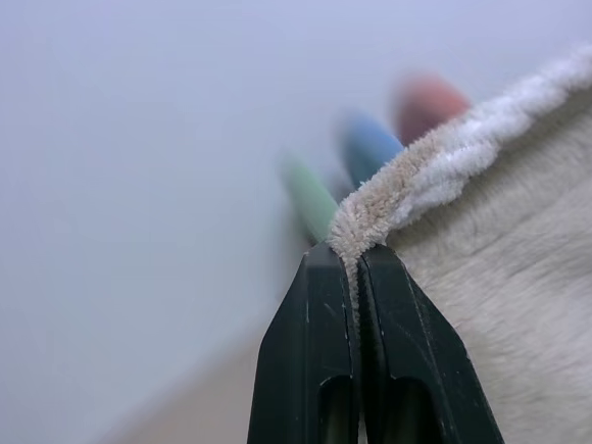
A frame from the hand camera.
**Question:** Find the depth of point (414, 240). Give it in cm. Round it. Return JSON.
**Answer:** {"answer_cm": 9}

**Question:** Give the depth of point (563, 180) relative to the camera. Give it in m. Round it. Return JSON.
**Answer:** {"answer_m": 0.10}

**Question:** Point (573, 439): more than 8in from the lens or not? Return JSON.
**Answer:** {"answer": false}

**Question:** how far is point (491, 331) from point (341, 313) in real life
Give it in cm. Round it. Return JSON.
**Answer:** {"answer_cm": 5}

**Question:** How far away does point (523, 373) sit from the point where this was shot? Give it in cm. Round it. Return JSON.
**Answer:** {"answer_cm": 9}

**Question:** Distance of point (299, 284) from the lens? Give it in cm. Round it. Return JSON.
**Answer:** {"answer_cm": 8}

